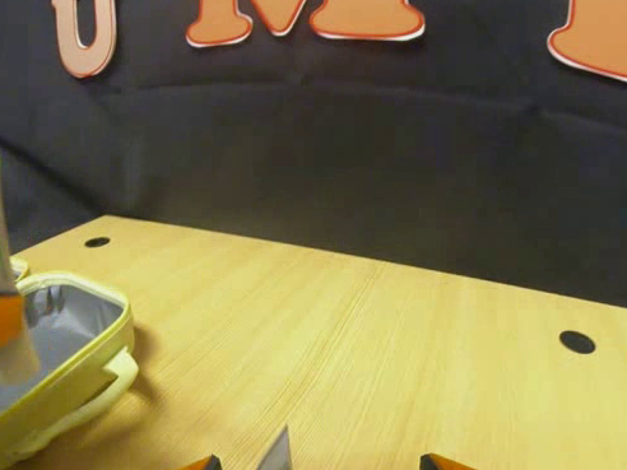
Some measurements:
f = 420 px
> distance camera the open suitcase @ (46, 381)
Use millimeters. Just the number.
266
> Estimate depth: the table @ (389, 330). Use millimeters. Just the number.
486
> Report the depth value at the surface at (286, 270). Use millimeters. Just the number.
633
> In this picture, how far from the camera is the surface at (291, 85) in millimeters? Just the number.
573
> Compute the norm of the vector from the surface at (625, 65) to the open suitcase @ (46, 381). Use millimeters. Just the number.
732
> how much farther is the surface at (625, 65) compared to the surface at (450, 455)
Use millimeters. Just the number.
65
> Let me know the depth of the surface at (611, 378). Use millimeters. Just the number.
370
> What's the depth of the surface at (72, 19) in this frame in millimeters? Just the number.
658
